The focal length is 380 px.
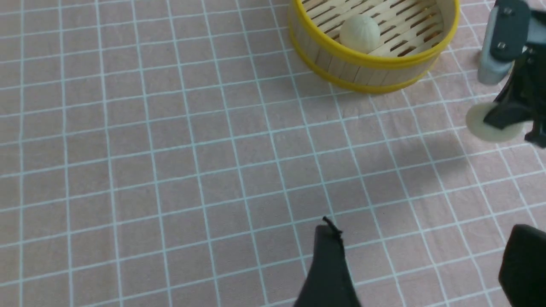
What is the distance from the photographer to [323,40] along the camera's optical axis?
470mm

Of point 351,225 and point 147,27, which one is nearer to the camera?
point 351,225

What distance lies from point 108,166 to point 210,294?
18.8 centimetres

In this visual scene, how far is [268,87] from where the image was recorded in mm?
517

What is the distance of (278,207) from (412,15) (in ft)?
1.06

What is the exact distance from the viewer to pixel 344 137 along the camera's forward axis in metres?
0.50

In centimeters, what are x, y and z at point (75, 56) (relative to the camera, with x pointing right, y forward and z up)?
(-26.0, 50.2, 13.2)

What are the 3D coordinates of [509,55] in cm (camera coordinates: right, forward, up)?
(20.2, 33.5, 8.9)

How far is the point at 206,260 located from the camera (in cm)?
42.0

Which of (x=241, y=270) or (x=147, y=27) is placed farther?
(x=147, y=27)

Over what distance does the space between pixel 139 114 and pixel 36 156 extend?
123mm

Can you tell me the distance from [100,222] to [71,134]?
116 mm

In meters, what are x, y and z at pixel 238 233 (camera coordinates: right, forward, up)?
(-0.042, 0.435, -0.085)

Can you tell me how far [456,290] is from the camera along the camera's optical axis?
17.26 inches

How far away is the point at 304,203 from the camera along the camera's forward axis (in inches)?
18.03

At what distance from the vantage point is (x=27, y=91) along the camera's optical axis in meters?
0.47

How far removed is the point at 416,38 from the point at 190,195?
35.4cm

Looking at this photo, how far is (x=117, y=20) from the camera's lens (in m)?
0.53

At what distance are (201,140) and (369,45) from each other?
0.24 metres

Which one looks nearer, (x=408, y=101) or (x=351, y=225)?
(x=351, y=225)

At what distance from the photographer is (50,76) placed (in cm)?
48.7
